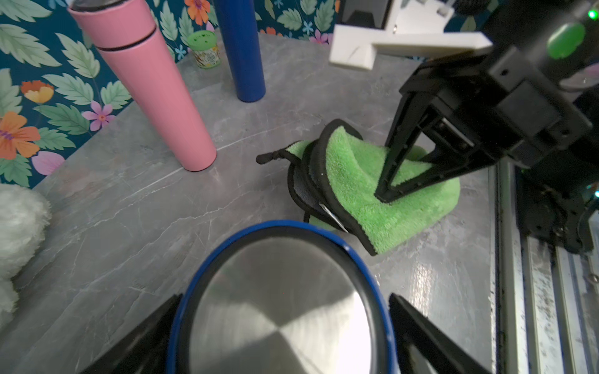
[INFO] breadth of the small green jar: 6 centimetres.
[INFO] the small green jar camera range: 51 centimetres.
